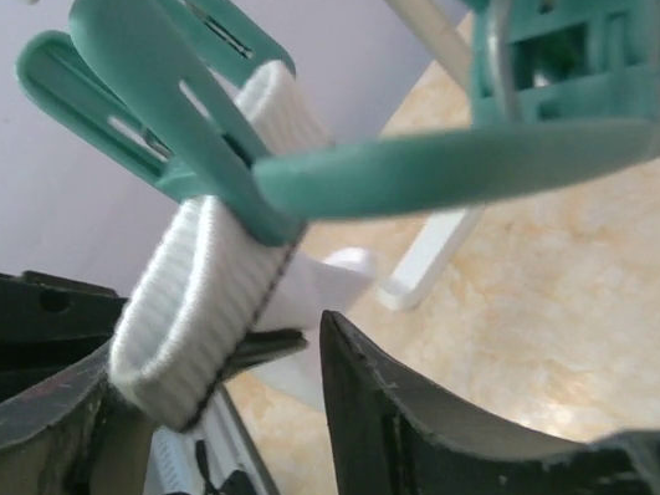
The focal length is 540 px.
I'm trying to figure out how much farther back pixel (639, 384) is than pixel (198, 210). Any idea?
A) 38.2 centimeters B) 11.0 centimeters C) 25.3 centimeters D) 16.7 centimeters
C)
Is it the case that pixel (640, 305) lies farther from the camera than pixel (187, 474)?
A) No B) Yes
A)
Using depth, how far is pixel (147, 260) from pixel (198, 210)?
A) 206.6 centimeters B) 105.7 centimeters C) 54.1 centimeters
C)
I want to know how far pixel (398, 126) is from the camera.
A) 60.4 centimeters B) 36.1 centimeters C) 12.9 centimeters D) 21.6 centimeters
A)
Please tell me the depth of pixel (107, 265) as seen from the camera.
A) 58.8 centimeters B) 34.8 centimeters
A)
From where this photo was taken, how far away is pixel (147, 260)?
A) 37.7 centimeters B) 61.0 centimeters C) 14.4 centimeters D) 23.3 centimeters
B)
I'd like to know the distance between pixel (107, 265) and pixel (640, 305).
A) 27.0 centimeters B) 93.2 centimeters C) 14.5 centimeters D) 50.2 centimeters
D)
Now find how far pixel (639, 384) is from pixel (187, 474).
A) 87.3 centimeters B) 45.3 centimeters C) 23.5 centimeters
B)
